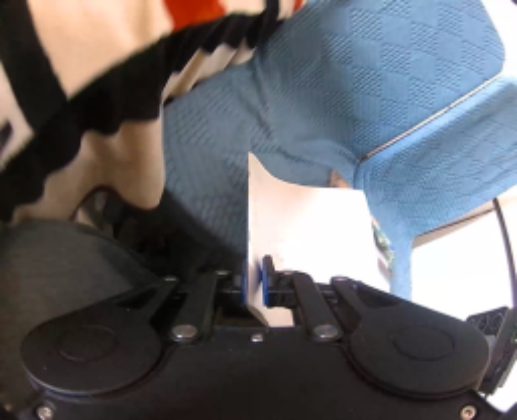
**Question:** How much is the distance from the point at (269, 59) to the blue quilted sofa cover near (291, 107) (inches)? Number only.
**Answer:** 4.5

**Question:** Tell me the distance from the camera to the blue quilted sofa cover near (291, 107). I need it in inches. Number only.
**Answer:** 18.2

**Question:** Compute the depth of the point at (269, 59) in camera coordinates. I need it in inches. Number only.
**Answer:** 17.5

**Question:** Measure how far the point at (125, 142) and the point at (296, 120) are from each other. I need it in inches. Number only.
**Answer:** 14.1

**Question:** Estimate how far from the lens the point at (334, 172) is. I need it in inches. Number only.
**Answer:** 18.9

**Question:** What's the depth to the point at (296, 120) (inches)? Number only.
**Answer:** 18.0

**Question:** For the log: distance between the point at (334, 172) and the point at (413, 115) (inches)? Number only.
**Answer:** 9.7

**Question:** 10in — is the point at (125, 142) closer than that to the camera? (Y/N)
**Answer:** Y

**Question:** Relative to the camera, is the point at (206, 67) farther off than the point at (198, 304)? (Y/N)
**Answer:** Y

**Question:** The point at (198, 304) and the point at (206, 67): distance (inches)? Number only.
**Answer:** 11.6

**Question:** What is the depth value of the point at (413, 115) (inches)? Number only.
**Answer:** 17.8

